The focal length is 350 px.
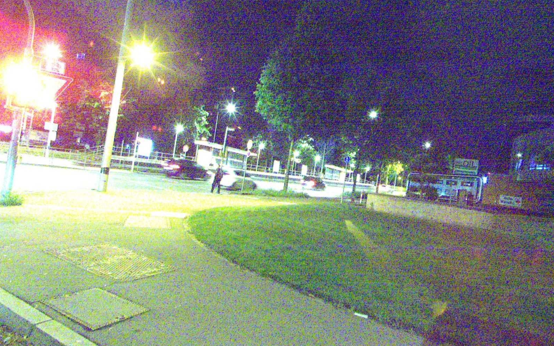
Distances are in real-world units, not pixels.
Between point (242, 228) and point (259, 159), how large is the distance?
219 ft

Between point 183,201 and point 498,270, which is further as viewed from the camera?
point 183,201

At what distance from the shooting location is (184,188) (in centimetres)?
2182

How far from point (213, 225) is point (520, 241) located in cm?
606

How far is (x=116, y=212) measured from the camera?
888cm

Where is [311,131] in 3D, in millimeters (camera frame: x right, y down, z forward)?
(2332, -2710, 23647)

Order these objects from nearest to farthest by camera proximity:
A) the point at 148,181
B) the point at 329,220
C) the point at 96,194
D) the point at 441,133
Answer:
1. the point at 329,220
2. the point at 96,194
3. the point at 148,181
4. the point at 441,133

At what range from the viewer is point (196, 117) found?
55.9m

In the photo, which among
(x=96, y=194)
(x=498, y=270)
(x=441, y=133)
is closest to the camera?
(x=498, y=270)

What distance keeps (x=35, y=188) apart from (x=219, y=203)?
6.79 meters

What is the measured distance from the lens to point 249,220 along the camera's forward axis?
26.4ft

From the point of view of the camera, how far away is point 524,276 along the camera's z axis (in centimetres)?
487

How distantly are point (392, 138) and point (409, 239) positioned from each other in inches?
1192

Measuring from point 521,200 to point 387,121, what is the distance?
32.9 metres

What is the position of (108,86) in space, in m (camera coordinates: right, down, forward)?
(-21.71, -10.78, 44.85)

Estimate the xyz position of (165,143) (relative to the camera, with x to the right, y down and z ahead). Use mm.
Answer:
(-18243, -4636, 56600)

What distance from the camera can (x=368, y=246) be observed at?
583cm

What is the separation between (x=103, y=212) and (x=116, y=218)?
2.76 ft

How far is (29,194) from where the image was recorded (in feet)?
35.2

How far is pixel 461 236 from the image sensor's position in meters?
6.27

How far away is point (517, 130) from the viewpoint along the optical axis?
55617 millimetres

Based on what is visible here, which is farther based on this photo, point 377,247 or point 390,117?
point 390,117

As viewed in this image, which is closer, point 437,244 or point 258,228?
point 437,244
